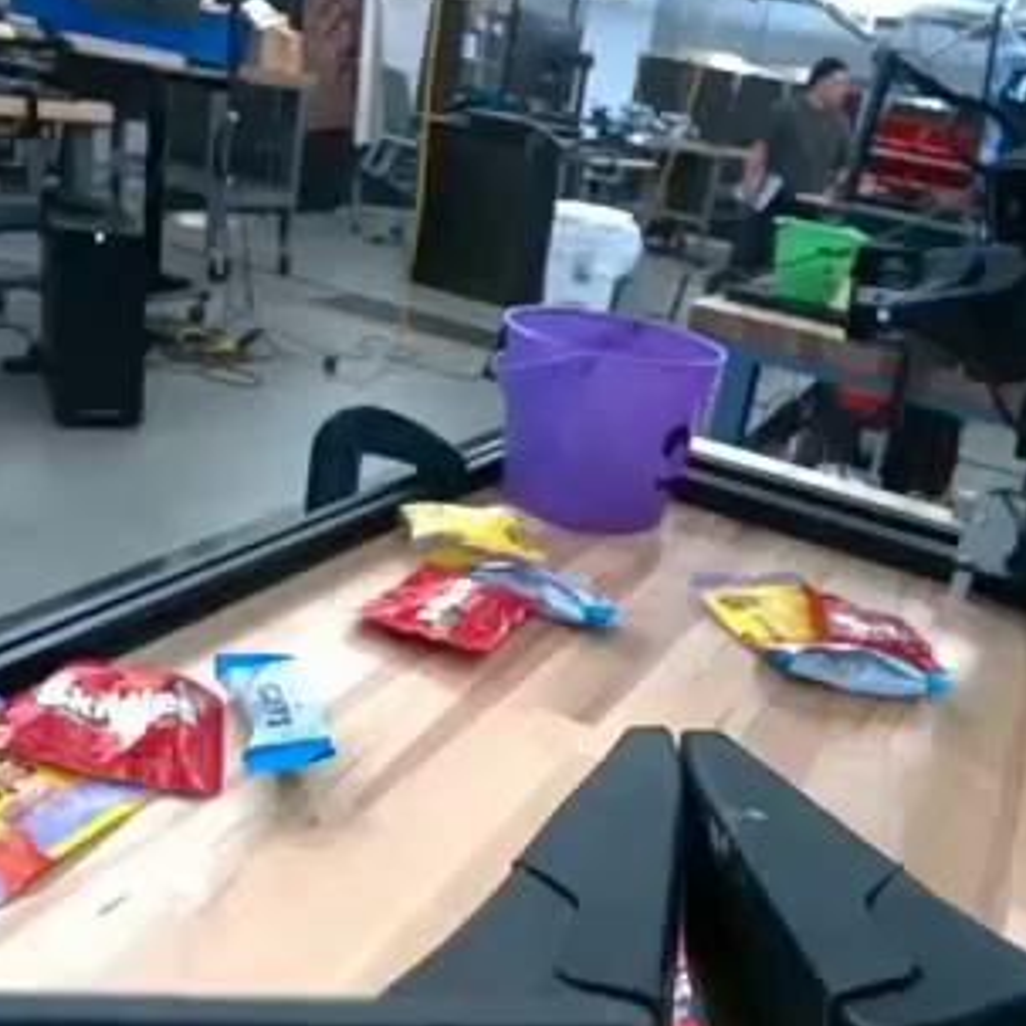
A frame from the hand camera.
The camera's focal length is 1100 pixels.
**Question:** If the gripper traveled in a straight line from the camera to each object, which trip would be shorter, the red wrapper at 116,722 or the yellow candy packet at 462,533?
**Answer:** The red wrapper.

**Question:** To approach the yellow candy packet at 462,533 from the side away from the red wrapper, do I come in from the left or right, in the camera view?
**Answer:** Right.

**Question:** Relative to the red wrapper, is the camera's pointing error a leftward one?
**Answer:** No.

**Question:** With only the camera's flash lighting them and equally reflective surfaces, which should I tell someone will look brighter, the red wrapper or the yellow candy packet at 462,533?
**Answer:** The red wrapper.

